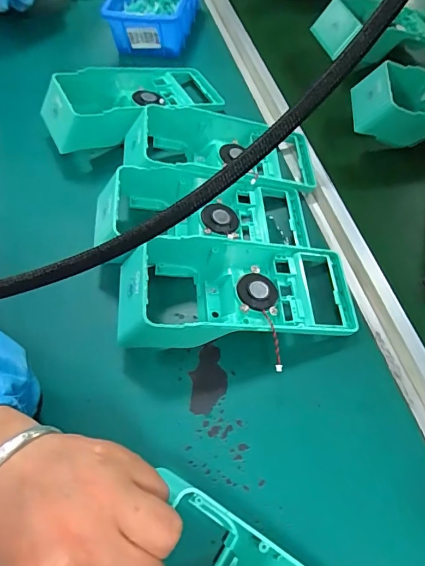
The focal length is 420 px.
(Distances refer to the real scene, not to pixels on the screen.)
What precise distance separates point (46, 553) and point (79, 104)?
0.466m

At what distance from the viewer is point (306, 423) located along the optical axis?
1.005 ft

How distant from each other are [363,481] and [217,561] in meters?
0.112

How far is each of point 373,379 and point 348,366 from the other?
0.071ft

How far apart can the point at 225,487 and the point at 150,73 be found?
1.459ft

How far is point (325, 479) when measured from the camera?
288 millimetres

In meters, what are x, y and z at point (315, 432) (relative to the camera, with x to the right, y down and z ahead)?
(0.076, 0.110, 0.303)

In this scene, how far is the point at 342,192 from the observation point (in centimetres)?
43.9

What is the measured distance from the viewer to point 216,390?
32.3cm

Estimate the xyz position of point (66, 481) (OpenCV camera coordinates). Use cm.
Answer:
(-7.0, 9.6, 20.5)

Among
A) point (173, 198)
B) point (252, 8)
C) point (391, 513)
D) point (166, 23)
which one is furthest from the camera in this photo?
point (252, 8)

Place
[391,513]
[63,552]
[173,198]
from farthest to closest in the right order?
1. [173,198]
2. [391,513]
3. [63,552]

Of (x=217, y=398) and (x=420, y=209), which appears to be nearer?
(x=217, y=398)

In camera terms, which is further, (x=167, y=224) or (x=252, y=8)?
(x=252, y=8)

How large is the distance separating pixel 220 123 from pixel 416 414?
1.071 feet

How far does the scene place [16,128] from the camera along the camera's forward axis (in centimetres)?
78.8

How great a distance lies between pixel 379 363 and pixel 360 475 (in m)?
0.087

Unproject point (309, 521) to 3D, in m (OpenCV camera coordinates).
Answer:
(0.066, 0.161, 0.275)

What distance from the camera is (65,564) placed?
185 mm

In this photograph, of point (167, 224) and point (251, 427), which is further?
point (251, 427)

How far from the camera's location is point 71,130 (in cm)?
44.7

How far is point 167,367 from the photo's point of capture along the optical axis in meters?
0.336

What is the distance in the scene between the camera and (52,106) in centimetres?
44.5
